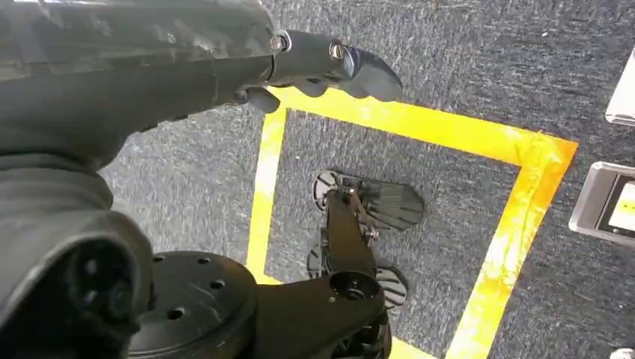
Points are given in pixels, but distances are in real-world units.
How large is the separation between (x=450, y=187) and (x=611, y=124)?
22.8 cm

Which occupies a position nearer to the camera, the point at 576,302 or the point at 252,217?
the point at 576,302

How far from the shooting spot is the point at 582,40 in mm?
430

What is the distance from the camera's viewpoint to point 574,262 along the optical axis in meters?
0.485

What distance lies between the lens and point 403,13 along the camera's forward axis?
517 mm

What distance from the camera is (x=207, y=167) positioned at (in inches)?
31.69

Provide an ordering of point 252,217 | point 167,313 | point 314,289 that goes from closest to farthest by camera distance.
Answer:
point 167,313 → point 314,289 → point 252,217

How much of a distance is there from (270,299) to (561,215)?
0.465 m

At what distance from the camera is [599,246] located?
46.7 cm

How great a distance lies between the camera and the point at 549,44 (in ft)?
1.461

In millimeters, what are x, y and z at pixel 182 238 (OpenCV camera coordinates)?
(-400, 163, 909)

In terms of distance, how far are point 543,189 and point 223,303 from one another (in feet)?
1.630

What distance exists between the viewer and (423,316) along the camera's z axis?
618 mm

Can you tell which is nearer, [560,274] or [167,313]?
[167,313]

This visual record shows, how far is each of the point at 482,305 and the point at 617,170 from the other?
292 mm

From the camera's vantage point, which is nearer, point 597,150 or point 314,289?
point 314,289

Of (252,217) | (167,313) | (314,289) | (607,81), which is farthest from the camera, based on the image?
(252,217)

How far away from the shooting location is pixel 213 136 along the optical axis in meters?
0.773

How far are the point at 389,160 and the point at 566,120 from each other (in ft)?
0.873

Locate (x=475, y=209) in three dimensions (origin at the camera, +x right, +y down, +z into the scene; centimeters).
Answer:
(25.4, 4.8, 53.4)

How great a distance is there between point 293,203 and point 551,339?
52.2 cm

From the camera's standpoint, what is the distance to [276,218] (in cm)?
73.7

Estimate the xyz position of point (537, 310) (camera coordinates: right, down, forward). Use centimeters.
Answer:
(35.2, 21.2, 52.0)
